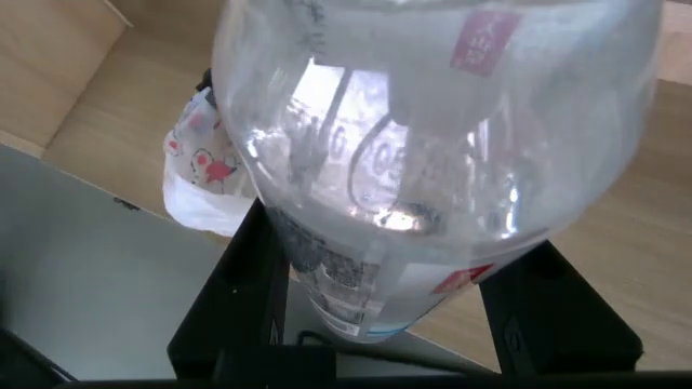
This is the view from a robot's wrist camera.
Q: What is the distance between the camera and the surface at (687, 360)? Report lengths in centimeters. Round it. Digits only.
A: 42
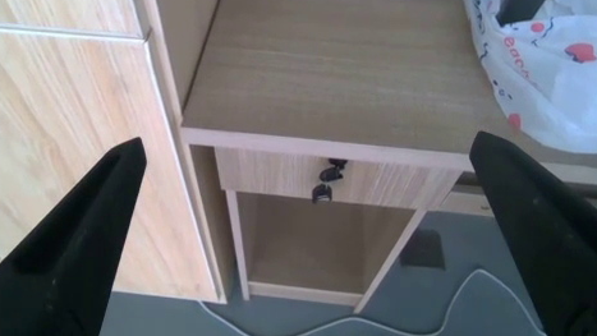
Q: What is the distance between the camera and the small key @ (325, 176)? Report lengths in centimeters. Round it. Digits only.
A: 49
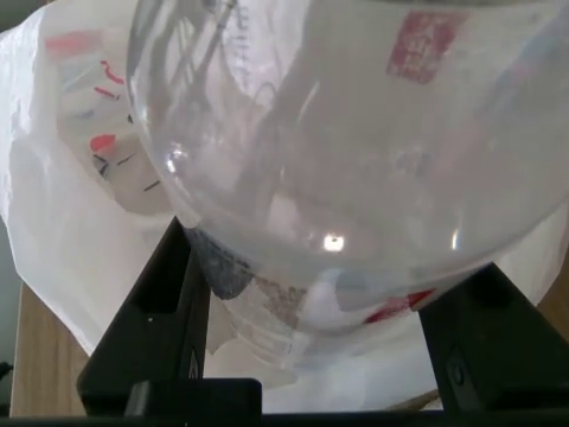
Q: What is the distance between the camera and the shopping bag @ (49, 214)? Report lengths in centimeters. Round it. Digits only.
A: 13
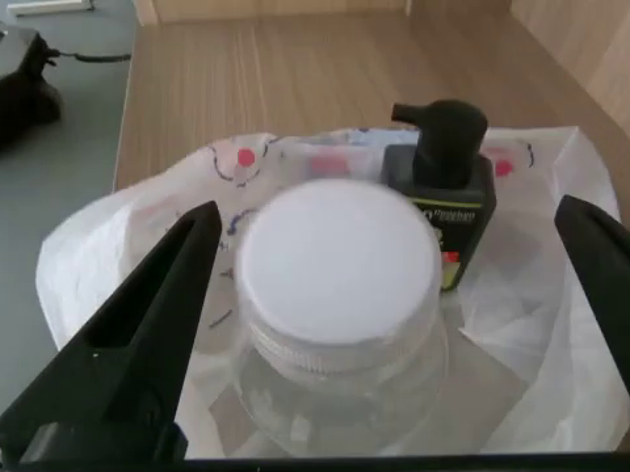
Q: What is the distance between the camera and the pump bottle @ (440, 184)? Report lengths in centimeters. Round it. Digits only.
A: 22
